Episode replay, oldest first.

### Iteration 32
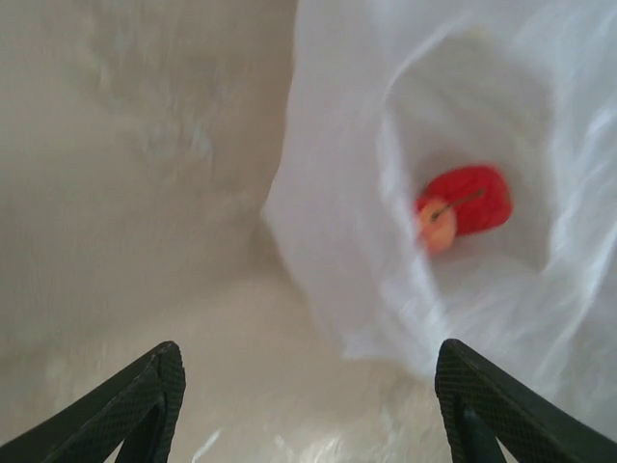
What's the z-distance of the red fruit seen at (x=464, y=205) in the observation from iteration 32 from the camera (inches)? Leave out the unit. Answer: 10.4
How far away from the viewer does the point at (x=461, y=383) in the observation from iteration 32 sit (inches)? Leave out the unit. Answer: 3.2

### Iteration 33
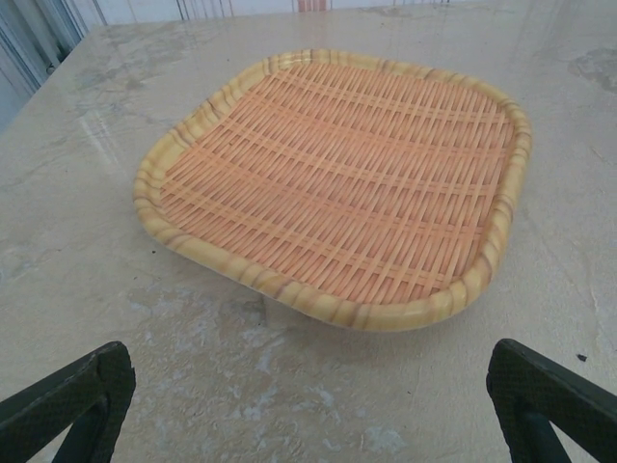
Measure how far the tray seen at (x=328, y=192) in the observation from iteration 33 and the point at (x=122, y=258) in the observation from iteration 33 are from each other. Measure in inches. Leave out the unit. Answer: 4.7
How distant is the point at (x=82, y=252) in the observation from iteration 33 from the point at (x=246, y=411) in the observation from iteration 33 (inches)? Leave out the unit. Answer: 5.2
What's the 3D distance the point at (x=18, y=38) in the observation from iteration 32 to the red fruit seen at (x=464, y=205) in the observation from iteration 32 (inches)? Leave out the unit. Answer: 11.1
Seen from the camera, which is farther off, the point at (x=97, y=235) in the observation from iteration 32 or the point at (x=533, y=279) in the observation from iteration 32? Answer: point at (x=533, y=279) in the observation from iteration 32
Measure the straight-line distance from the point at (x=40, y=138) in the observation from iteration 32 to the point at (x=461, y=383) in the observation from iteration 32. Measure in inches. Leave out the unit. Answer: 8.3
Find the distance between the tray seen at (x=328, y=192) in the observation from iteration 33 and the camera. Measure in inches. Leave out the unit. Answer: 8.4
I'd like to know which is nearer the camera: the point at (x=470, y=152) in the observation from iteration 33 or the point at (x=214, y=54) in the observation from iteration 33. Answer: point at (x=470, y=152) in the observation from iteration 33
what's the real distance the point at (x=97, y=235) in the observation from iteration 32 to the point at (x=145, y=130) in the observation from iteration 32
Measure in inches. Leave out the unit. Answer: 2.6
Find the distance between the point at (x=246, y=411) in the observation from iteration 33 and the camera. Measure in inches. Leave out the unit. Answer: 6.0
